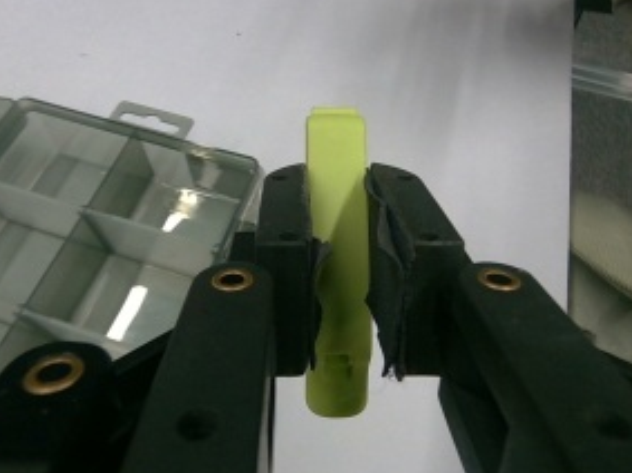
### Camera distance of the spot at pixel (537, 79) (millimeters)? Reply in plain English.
Judging by eye, the spot at pixel (537, 79) is 312 mm from the camera.

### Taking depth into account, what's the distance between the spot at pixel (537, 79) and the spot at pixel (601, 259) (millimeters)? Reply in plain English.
The spot at pixel (601, 259) lies at a distance from the spot at pixel (537, 79) of about 121 mm.

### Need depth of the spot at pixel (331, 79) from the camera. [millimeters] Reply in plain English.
Judging by eye, the spot at pixel (331, 79) is 304 mm from the camera.

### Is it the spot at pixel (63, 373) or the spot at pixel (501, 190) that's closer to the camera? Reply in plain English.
Out of the spot at pixel (63, 373) and the spot at pixel (501, 190), closest to the camera is the spot at pixel (63, 373).

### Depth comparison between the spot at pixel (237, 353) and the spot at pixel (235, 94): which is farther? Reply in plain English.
Between the spot at pixel (237, 353) and the spot at pixel (235, 94), the greater distance from the camera belongs to the spot at pixel (235, 94).

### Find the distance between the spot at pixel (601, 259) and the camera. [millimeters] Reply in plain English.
The camera sees the spot at pixel (601, 259) at a depth of 302 mm.

